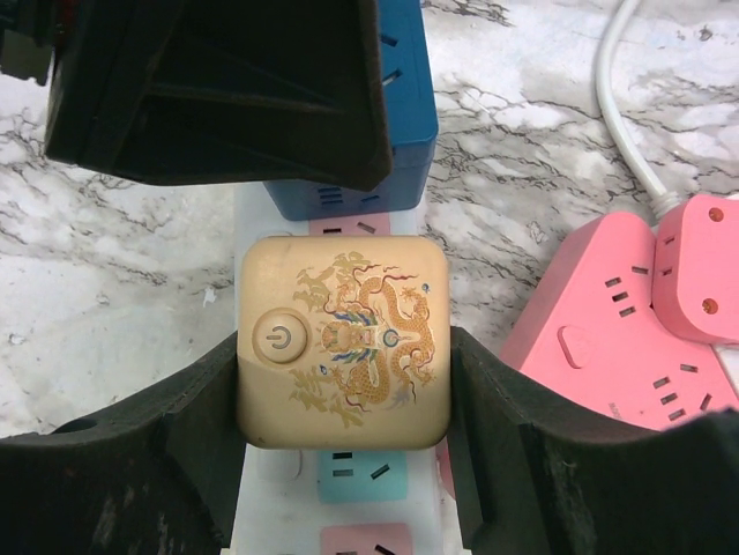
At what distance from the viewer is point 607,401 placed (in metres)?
0.170

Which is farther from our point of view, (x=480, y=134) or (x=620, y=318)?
(x=480, y=134)

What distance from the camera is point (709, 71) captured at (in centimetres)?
23.3

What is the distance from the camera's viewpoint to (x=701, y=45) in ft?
0.773

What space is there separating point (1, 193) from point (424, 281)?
0.778ft

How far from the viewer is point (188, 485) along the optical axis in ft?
0.291

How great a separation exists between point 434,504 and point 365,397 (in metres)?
0.084

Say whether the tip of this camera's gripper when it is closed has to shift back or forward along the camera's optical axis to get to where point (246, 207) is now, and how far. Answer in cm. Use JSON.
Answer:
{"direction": "forward", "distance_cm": 4.9}

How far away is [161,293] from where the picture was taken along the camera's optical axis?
0.218 meters

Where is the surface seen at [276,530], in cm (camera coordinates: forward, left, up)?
(17.0, 3.7, -9.5)

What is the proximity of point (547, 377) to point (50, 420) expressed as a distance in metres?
0.221

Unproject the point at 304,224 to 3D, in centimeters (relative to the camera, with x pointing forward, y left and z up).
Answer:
(18.7, 2.8, 2.3)

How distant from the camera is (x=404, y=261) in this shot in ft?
0.389

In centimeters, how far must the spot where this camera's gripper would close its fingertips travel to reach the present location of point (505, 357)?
6.9

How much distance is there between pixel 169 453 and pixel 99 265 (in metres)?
0.176

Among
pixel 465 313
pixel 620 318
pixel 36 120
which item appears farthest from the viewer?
pixel 36 120

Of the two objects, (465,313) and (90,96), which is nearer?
(90,96)

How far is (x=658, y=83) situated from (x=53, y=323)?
12.87 inches

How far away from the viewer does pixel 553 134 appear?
0.748 feet

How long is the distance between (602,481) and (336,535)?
141 mm

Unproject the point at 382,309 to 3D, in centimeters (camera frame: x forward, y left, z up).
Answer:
(11.6, -0.2, -0.7)

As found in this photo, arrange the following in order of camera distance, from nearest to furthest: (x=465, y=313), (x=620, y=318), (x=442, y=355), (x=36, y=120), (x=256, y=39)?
(x=256, y=39), (x=442, y=355), (x=620, y=318), (x=465, y=313), (x=36, y=120)

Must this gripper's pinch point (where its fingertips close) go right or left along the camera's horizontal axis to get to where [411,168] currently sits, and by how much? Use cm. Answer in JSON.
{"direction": "right", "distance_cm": 1.8}

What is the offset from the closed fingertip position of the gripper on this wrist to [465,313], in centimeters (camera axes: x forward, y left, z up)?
(6.3, -4.9, 0.4)

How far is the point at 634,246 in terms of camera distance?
0.603 ft

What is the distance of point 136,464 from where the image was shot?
0.069 metres
